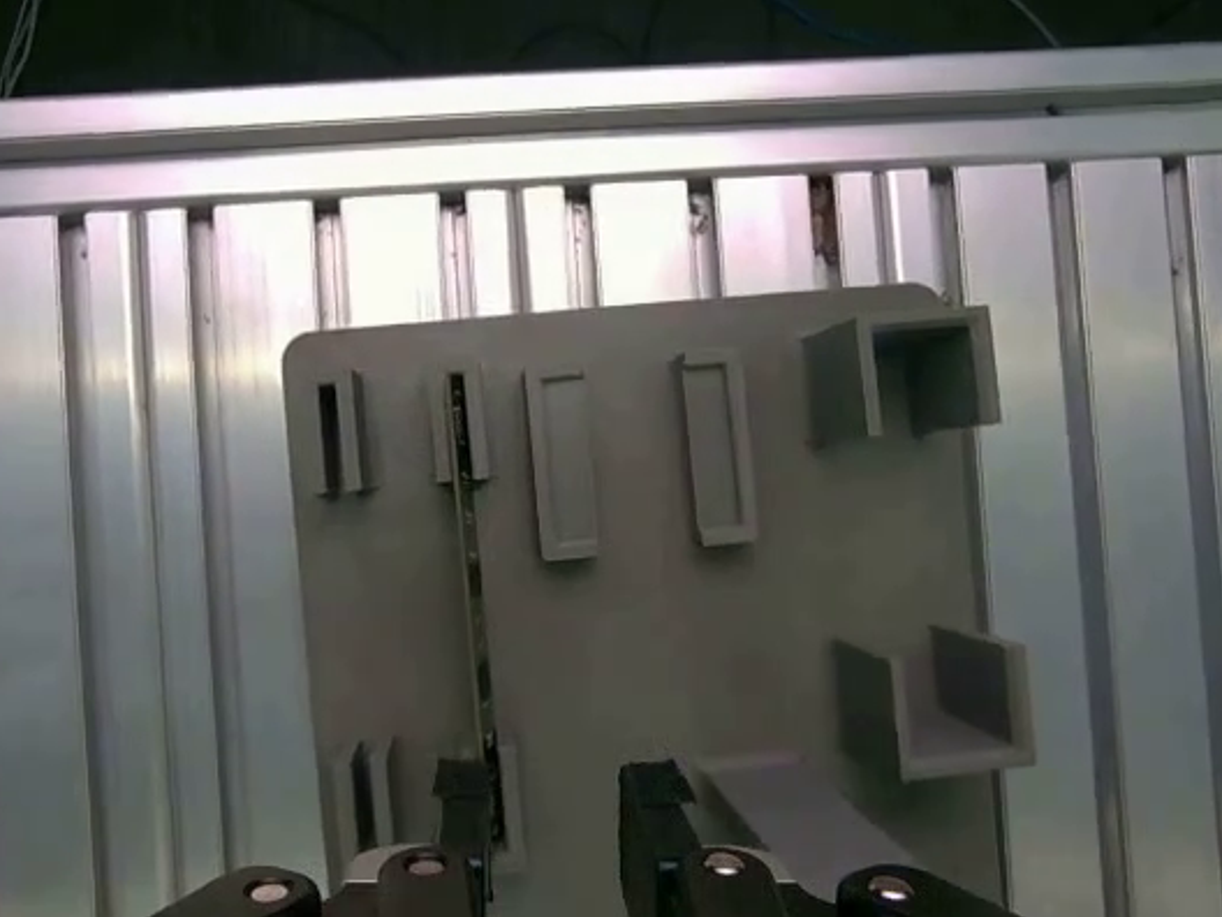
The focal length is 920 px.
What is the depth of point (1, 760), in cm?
27.9
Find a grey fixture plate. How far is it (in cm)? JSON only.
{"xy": [642, 644], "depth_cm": 28.0}
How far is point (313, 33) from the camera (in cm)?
112.0
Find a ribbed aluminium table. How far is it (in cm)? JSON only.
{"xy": [40, 575], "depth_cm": 28.1}
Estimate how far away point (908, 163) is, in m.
0.30
